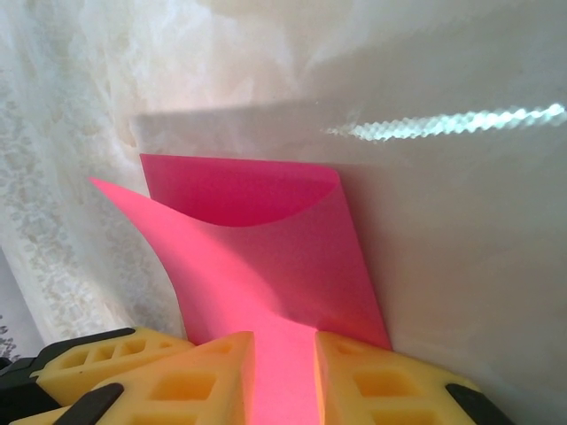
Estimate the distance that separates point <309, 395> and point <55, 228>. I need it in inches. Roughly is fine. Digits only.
9

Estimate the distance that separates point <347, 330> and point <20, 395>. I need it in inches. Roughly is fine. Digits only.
5

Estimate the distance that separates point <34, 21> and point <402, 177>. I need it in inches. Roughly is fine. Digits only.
7

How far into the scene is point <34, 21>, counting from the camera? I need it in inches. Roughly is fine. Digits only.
6

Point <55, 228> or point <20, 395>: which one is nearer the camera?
point <20, 395>

